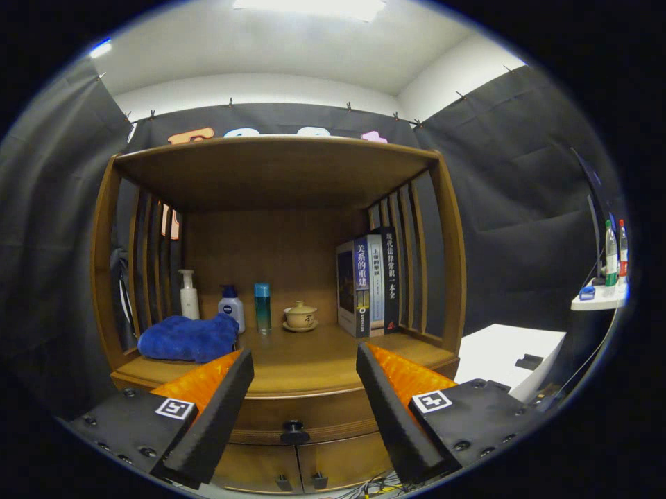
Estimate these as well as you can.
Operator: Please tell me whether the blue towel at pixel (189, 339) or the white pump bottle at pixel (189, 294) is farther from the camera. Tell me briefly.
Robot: It would be the white pump bottle.
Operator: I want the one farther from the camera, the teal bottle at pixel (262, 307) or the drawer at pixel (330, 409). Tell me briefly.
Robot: The teal bottle lies farther out.
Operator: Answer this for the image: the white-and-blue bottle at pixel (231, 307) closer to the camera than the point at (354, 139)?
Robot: nope
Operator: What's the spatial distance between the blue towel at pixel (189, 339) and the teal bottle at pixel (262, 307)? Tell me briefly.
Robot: It comes to 232 millimeters.
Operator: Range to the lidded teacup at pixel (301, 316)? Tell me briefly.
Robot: 518 millimeters or so.
